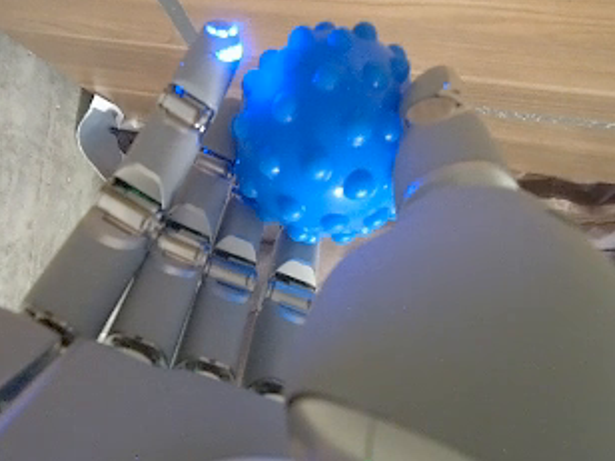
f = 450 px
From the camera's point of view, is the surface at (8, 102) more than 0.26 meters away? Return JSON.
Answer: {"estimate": true}
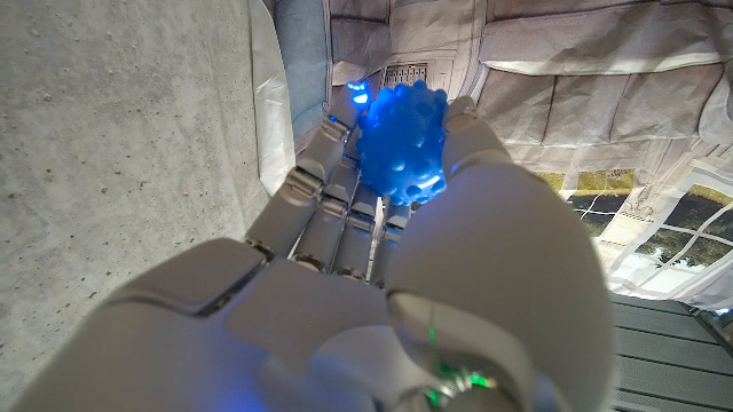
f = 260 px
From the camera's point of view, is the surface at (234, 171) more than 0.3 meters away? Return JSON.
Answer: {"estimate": true}
